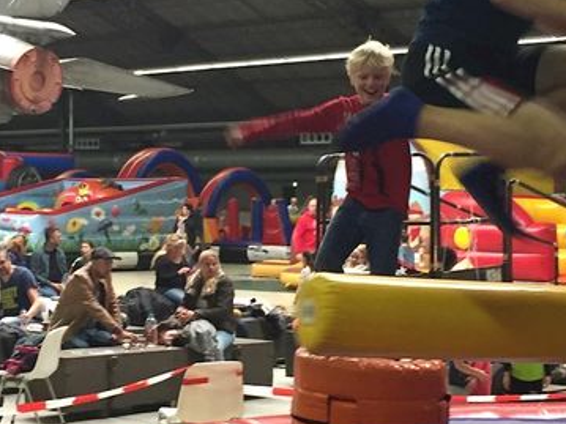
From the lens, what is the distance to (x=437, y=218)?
336 cm

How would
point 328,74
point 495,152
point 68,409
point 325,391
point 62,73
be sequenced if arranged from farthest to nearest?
point 328,74, point 62,73, point 68,409, point 325,391, point 495,152

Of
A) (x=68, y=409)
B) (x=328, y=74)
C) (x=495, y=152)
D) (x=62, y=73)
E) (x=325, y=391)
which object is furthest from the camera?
(x=328, y=74)

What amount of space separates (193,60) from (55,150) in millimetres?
10353

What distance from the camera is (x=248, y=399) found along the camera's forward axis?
9454 millimetres

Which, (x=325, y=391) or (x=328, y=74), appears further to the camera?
(x=328, y=74)

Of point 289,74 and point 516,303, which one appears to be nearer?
point 516,303

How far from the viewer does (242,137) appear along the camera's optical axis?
362 centimetres

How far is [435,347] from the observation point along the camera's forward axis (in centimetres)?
255

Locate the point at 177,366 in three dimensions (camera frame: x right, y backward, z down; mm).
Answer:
(-753, -9202, 1092)

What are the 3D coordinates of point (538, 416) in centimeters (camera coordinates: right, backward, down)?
(109, -562, 87)

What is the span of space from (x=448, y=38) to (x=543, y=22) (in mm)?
195

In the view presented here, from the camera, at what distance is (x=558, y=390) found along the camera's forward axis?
8.82 m

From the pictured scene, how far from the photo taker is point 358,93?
3.33 metres

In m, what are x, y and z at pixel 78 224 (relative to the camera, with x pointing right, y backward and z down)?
(-3.38, -21.10, 0.20)

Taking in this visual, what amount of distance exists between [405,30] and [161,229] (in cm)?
537

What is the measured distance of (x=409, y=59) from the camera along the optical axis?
8.37 feet

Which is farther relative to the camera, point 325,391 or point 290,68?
point 290,68

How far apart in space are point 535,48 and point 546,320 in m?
0.54

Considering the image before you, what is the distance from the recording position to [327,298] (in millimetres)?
2492

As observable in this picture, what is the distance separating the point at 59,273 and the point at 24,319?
7.30 metres

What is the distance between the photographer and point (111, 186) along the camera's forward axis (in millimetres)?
21941

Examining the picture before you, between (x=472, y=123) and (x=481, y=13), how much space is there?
0.72ft
